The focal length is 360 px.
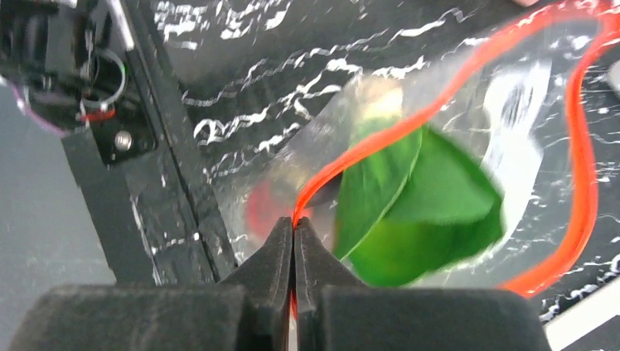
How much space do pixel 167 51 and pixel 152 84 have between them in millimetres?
43

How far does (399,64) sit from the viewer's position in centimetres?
41.3

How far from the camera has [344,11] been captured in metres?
0.415

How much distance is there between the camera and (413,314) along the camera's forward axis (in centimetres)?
3.3

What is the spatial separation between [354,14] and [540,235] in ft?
1.073

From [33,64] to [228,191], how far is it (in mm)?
218

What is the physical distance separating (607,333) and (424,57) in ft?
1.208

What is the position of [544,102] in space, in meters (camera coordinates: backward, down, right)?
(-0.407, -0.082, 0.262)

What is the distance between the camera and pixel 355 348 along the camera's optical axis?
3.1 centimetres

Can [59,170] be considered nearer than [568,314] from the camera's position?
No

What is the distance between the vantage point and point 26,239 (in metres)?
0.428

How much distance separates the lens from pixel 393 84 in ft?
1.354

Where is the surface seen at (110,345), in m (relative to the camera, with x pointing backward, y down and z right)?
(-0.030, 0.015, -0.017)

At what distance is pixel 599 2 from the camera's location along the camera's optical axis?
15.96 inches

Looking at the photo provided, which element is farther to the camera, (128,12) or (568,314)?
(128,12)

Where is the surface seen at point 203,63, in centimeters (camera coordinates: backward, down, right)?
(-42.1, -13.3, -12.6)

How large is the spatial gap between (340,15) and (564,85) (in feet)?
0.861

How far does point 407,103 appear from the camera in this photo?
0.411m

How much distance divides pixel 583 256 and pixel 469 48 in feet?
0.869

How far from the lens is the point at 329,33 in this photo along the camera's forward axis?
41.6cm
